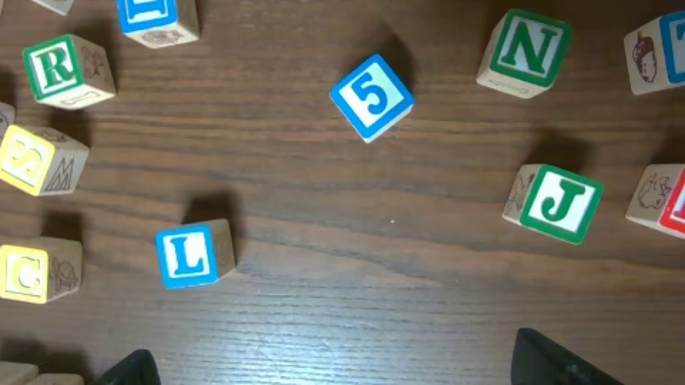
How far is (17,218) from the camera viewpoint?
273 mm

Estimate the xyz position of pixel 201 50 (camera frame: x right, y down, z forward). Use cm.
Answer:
(-7.9, -7.9, 25.7)

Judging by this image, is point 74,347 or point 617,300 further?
point 74,347

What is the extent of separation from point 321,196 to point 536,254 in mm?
118

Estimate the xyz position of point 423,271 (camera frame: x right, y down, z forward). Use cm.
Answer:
(4.4, 4.3, 25.3)

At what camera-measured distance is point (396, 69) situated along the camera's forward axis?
0.816 ft

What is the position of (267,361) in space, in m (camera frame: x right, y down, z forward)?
(-0.044, 0.098, 0.263)

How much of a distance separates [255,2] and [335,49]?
5.1cm

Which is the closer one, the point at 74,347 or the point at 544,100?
the point at 544,100

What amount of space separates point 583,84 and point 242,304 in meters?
0.217

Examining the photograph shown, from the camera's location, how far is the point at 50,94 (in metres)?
0.236

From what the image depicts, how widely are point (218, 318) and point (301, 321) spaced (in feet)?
0.161

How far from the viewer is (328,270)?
10.13 inches

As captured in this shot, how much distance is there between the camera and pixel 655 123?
239 mm

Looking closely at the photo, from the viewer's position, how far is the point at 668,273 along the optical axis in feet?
0.792

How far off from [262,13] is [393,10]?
0.232ft

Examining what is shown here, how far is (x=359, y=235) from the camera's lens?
25.5 centimetres

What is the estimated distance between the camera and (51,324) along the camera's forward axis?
27.4cm

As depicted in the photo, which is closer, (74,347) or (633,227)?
(633,227)

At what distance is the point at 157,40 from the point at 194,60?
0.022m

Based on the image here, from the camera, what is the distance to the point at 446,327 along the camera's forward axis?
25.3cm
